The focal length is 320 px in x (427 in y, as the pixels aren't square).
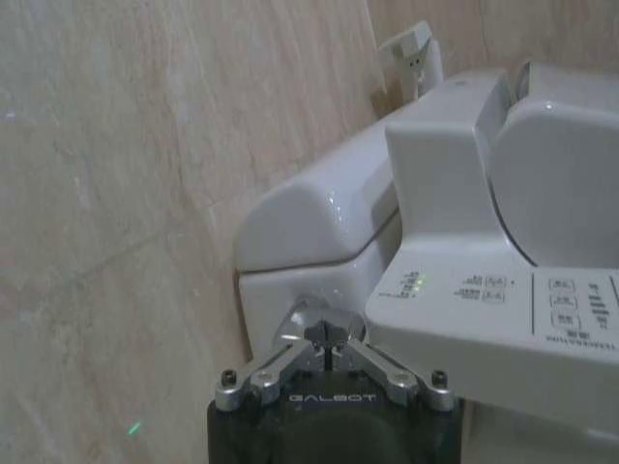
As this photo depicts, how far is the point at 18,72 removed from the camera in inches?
11.18

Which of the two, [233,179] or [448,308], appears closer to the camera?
[448,308]

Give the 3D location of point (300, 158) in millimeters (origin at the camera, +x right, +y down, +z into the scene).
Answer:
(-22, -115, 600)

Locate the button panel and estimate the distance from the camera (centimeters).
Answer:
(522, 301), 18.7 centimeters

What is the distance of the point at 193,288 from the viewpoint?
40.1cm

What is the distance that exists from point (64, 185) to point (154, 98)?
0.423 feet

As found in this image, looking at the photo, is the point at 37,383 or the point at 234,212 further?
the point at 234,212

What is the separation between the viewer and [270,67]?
0.554m

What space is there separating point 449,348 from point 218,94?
408mm

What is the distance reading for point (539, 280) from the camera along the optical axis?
198mm

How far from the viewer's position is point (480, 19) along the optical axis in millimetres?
668

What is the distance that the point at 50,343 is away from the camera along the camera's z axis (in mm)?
285

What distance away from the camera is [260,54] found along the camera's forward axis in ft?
1.764

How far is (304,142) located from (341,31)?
0.973ft

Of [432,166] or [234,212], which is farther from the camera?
[234,212]

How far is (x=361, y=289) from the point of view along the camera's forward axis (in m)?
0.303

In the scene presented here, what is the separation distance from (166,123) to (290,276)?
21.7 centimetres

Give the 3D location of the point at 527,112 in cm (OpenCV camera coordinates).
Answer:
(15.0, -6.6, 21.4)

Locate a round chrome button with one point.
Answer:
[302, 319]
